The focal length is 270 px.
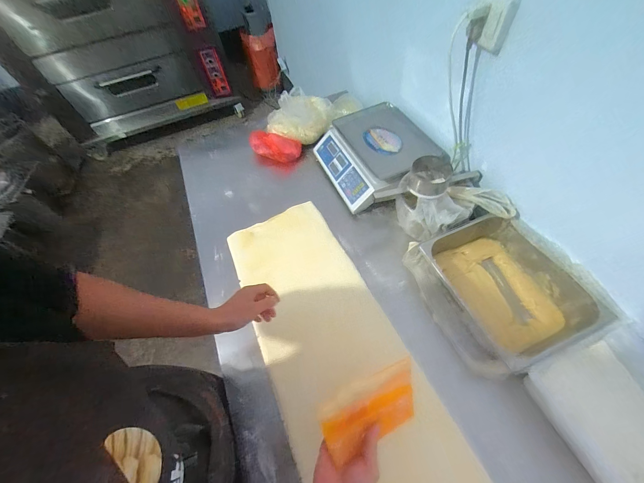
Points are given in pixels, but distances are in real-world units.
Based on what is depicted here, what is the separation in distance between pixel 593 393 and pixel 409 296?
0.41 m

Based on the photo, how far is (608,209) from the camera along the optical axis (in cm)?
60.3

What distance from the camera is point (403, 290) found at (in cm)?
71.4

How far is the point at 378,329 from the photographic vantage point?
0.70m

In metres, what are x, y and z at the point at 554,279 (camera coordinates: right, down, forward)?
(0.580, 0.095, 0.676)

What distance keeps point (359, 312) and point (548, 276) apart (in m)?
0.49

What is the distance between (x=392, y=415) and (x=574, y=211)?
0.63 metres

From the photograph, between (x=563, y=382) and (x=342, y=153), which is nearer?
(x=563, y=382)

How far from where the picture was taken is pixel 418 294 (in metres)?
0.70

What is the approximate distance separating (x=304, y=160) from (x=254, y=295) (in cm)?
62.8

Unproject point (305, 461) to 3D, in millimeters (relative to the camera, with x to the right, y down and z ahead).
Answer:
(-33, 450, 554)

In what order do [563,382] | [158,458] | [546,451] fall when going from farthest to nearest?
[563,382]
[546,451]
[158,458]

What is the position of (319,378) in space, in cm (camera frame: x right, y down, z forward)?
(-0.7, 32.9, 64.9)

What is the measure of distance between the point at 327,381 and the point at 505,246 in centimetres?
59.2

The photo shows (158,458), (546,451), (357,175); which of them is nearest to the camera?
(158,458)

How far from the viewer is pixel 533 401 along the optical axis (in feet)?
1.78

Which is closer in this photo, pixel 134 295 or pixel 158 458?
pixel 158 458

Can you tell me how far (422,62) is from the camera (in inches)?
33.07

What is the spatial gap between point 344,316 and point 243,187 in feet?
2.02

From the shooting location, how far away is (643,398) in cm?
53.3

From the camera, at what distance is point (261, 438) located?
58.1 centimetres

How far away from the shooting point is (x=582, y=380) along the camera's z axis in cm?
58.4

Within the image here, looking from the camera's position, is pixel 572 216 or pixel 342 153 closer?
pixel 572 216
